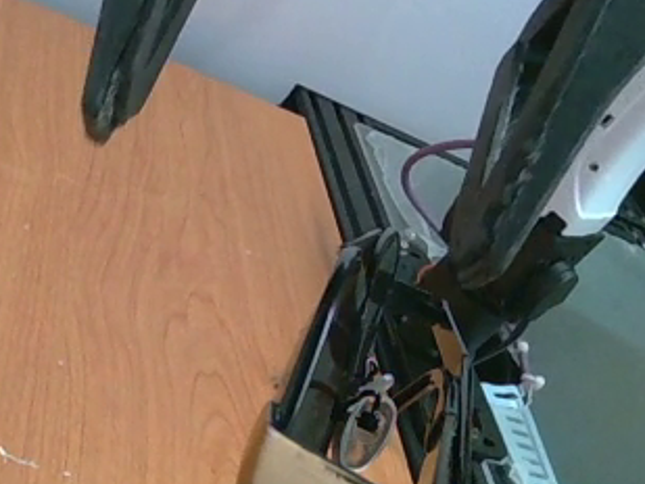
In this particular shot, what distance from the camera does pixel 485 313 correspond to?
1.816 ft

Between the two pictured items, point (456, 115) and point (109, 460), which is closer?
point (109, 460)

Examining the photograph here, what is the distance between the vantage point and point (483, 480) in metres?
0.542

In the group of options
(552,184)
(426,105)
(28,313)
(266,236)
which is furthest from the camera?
(426,105)

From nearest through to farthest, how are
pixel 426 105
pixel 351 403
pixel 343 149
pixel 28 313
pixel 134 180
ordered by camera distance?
pixel 351 403, pixel 28 313, pixel 134 180, pixel 343 149, pixel 426 105

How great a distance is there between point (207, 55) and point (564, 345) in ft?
1.374

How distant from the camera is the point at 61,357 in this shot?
41.2cm

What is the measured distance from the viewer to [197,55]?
30.09 inches

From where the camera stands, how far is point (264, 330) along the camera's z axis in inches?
20.65

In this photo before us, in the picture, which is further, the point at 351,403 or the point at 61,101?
the point at 61,101

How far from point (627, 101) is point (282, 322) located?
24.4cm

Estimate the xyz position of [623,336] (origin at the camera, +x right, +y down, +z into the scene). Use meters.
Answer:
(0.291, 0.093, 0.831)

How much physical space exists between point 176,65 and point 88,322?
1.094 feet

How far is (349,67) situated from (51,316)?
0.476m

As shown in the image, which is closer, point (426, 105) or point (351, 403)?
point (351, 403)

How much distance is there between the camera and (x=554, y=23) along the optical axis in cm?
16.1

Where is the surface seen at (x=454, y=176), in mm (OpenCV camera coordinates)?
(134, -68, 869)

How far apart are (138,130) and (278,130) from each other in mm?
163

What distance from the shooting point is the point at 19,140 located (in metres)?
0.515

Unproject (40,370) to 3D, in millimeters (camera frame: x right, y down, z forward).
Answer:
(-142, 65, 398)

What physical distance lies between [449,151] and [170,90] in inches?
13.73

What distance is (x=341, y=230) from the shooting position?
2.200 ft

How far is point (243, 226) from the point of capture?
0.592 metres
